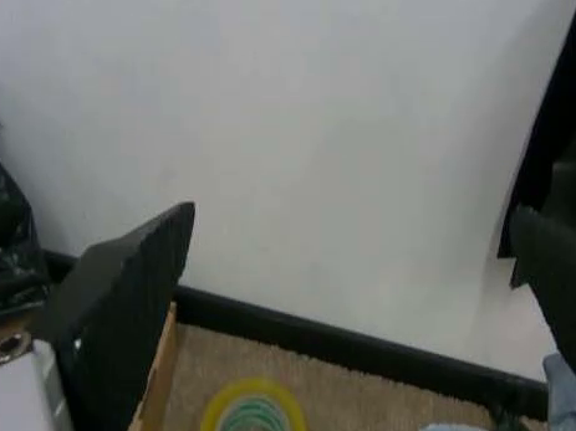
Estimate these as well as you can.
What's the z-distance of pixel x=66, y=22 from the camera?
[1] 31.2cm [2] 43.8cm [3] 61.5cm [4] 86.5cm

2

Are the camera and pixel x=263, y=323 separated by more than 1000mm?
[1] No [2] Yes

1

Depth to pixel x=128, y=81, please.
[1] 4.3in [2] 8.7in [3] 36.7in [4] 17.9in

4

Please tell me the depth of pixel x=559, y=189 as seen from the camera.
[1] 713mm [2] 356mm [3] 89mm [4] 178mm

2

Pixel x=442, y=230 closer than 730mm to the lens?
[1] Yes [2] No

1

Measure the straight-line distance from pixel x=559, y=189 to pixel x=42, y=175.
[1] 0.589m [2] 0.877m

1

